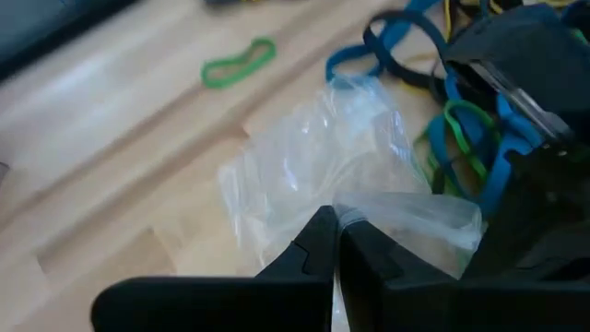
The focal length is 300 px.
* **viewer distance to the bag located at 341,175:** 223 millimeters.
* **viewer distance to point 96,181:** 244 millimeters.
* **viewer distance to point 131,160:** 248 millimeters.
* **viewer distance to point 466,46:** 103 millimeters.
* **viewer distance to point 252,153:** 238 millimeters.
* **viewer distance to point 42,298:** 211 millimeters.
